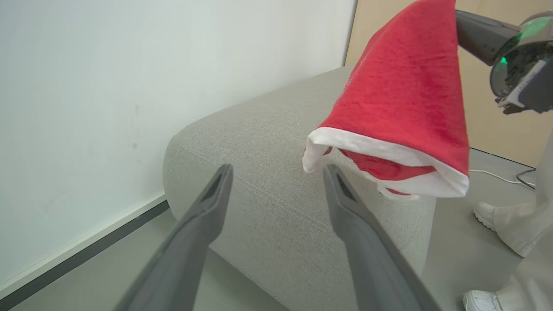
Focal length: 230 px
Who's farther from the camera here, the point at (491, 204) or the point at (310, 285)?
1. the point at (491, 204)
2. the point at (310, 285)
1

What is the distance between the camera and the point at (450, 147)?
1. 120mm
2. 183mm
2

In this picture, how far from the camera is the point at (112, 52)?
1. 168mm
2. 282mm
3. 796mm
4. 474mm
4

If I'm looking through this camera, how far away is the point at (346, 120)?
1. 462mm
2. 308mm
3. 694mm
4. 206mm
4

